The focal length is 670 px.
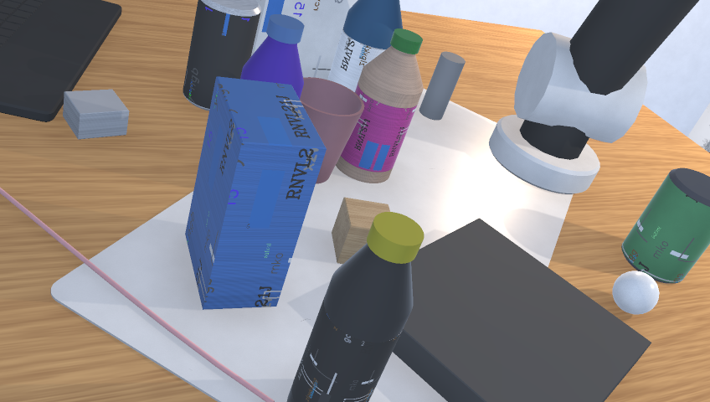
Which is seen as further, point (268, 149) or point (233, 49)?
point (233, 49)

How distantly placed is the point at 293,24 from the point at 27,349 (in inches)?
12.63

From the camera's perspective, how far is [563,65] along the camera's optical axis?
0.768 meters

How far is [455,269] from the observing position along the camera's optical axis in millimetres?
595

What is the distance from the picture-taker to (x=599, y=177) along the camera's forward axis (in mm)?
916

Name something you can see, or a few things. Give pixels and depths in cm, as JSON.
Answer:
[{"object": "ball", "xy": [635, 292], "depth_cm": 64.4}, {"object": "can", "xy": [671, 228], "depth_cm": 70.2}, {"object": "box", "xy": [250, 193], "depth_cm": 44.9}]

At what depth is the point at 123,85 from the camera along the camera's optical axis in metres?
0.741

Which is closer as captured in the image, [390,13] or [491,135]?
[390,13]

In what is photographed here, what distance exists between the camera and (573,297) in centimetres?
61.3

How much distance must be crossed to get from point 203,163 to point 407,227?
20.5 centimetres

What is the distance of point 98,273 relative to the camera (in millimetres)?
499

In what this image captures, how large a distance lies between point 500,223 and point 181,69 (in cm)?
41.9

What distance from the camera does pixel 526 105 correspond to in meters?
0.819

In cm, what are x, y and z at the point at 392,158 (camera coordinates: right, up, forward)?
(4.0, 4.5, 71.5)

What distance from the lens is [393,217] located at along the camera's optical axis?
383mm

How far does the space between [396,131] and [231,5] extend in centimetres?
21.4

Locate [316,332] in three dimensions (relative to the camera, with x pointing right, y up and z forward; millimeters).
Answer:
(-23, -80, 411)

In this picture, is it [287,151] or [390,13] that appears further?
[390,13]
